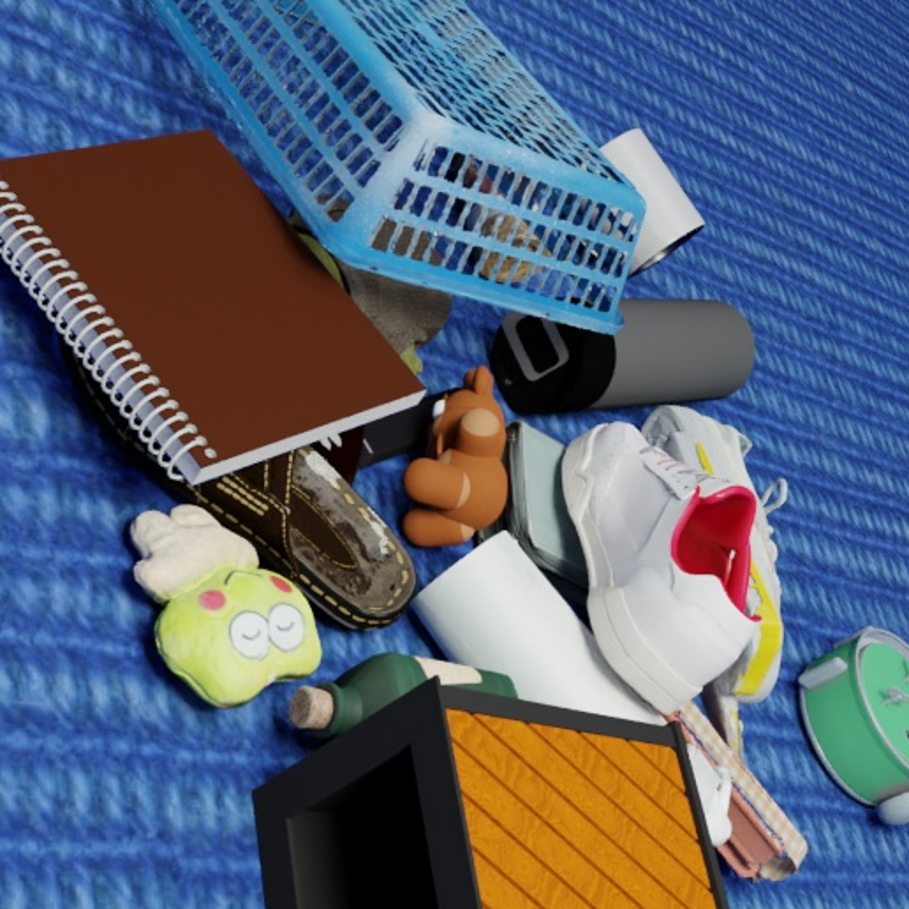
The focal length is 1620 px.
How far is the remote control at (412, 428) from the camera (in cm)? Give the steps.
Edges: (361, 440), (461, 389)
Real size across the view ≈ 7.2 cm
Size in pixels = √((461 − 361)² + (440 − 389)²) = 112 px
Depth = focal length × real size ÷ size in pixels = 1620 × 7.2 ÷ 112 = 104.1 cm
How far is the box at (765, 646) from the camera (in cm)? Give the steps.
Edges: (665, 410), (742, 753)
Real size across the view ≈ 23.0 cm
Size in pixels = √((742 − 665)² + (753 − 410)²) = 352 px
Depth = focal length × real size ÷ size in pixels = 1620 × 23.0 ÷ 352 = 105.9 cm
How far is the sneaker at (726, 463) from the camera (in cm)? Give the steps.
Edges: (671, 406), (760, 702)
Real size across the view ≈ 22.3 cm
Size in pixels = √((760 − 671)² + (702 − 406)²) = 309 px
Depth = focal length × real size ÷ size in pixels = 1620 × 22.3 ÷ 309 = 116.9 cm
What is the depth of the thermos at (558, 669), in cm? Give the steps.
Edges: (461, 558), (720, 845)
Real size across the view ≈ 22.5 cm
Size in pixels = √((720 − 461)² + (845 − 558)²) = 387 px
Depth = focal length × real size ÷ size in pixels = 1620 × 22.5 ÷ 387 = 94.2 cm
